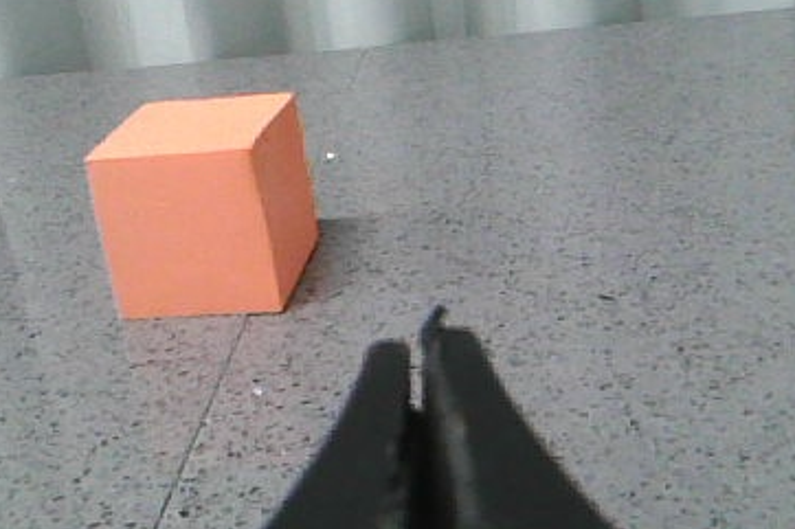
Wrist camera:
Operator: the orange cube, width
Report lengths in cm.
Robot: 8.3
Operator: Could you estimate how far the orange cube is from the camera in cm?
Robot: 36.8
